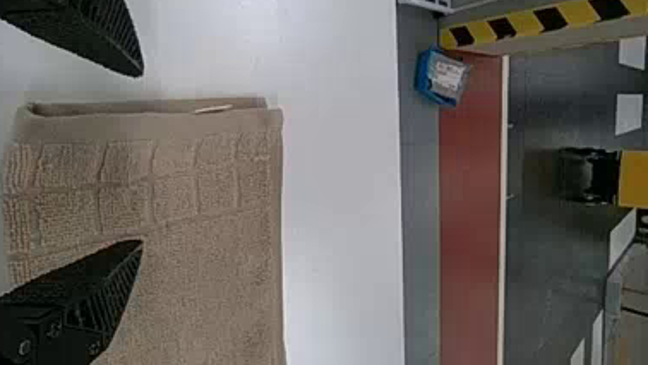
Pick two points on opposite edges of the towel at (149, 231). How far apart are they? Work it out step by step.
Actual size ≈ 17.5 cm
Edge pixels: (6, 233), (280, 231)
Apparent size = √((280 - 6)² + (233 - 231)²) = 274 px
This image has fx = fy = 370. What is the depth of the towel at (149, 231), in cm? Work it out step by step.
Depth = focal length · actual size / apparent size = 370 · 17.5 / 274 = 23.6 cm
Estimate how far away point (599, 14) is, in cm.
145.6
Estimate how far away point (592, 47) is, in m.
4.041
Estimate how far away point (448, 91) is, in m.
1.834
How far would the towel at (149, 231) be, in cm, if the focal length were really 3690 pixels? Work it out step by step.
Depth = focal length · actual size / apparent size = 3690 · 17.5 / 274 = 235.7 cm
